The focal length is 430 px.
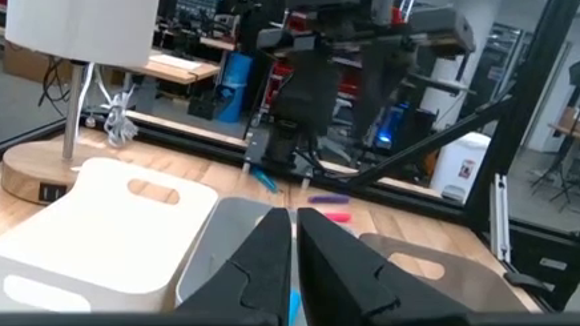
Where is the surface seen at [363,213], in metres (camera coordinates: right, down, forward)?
(0.119, 0.082, 0.719)

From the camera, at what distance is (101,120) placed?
2.343ft

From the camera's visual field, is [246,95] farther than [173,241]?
Yes

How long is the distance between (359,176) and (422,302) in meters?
0.727

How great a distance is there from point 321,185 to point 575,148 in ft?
11.007

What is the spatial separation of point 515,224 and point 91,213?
72.5 cm

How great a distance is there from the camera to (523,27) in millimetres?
4172

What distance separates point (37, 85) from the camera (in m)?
3.449

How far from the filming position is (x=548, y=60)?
28.62 inches

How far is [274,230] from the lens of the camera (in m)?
0.090

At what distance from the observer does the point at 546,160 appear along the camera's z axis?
3484 millimetres

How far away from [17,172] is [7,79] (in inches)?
143.34

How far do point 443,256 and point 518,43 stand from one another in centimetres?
424.7

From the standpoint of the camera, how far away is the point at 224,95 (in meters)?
3.487

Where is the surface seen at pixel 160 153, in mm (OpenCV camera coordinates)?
(-221, -16, 717)

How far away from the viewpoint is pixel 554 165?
11.348 ft

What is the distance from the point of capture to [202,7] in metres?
3.398

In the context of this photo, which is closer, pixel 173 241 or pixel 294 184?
pixel 173 241

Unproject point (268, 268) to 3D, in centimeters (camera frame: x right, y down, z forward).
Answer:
(-0.4, 1.8, 7.3)

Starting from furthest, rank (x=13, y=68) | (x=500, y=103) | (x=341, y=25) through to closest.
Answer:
(x=13, y=68)
(x=500, y=103)
(x=341, y=25)

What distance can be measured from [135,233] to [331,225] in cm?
33.7

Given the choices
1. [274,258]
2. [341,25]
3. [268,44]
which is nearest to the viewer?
[274,258]

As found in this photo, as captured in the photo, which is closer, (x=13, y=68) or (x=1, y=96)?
(x=1, y=96)
